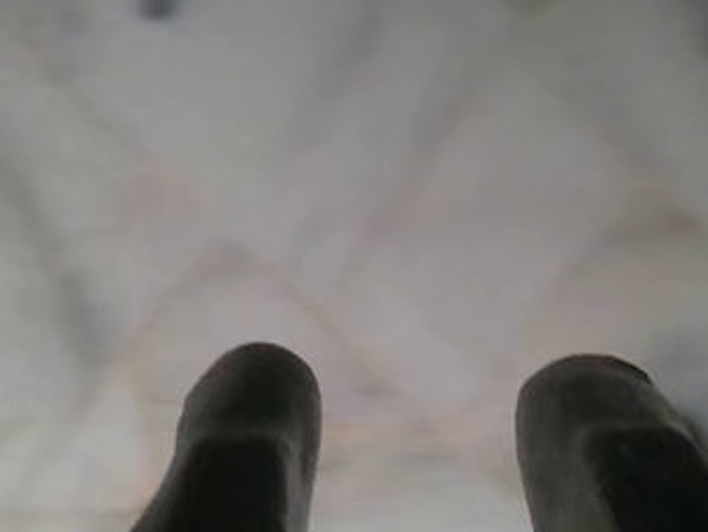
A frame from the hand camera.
Prompt: Camera-to-pixel (256,260) range (mm)?
Response: 676

Prompt: From this vantage point, how far off is pixel (435,356) (mm)?
Response: 631

Prompt: If you measured straight from pixel (343,222) to pixel (69,409) with a ruler, what would you get (mm)?
Response: 295

